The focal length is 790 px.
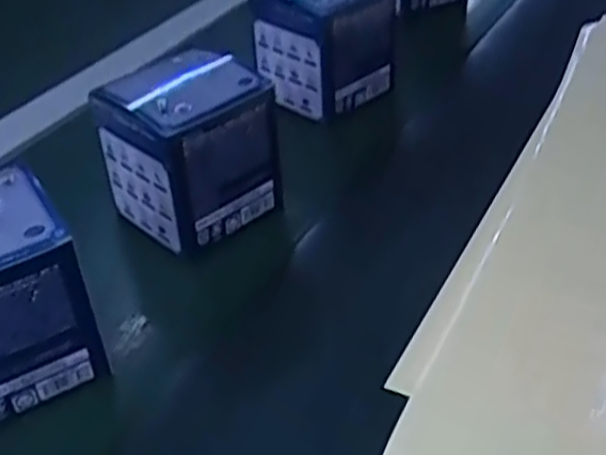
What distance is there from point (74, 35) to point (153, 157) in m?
1.021

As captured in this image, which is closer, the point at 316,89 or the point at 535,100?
the point at 316,89

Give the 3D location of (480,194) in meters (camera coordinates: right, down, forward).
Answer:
(0.221, -0.041, 0.980)

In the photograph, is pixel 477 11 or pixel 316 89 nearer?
pixel 316 89

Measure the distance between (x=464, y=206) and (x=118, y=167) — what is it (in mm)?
602

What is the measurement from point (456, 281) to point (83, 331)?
0.816 meters

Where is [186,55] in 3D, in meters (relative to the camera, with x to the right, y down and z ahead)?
(-0.073, -0.108, 0.492)

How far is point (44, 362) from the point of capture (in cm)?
38.1

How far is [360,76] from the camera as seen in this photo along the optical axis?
597 mm

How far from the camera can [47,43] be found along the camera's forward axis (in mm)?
1380

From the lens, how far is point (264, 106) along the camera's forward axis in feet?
1.510

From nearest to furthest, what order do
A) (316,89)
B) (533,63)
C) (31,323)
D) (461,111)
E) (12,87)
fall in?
1. (31,323)
2. (316,89)
3. (533,63)
4. (461,111)
5. (12,87)

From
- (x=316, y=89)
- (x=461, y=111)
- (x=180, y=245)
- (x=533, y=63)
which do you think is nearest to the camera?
(x=180, y=245)

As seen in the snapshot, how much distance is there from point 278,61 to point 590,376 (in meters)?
0.581

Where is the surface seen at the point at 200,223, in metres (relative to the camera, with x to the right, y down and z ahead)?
(-0.061, -0.002, 0.468)

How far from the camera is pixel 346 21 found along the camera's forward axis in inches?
22.65

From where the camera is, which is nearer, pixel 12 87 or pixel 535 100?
pixel 535 100

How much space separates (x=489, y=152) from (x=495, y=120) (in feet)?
0.197

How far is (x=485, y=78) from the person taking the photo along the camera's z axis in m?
0.823

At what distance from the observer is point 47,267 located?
0.353m

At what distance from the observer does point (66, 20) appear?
4.442ft

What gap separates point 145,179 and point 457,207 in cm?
61.4

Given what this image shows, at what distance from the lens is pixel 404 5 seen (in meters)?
0.742
